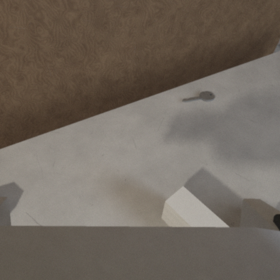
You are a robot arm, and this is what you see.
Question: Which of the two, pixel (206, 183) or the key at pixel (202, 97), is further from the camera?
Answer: The key at pixel (202, 97) lies farther out.

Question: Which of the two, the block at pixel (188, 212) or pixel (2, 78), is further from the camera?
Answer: Pixel (2, 78) lies farther out.

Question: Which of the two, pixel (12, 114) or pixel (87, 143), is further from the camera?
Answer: Pixel (12, 114) lies farther out.

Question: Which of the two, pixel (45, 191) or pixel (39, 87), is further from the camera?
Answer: Pixel (39, 87) lies farther out.

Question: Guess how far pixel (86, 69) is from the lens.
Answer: The camera is 51.8cm from pixel (86, 69).

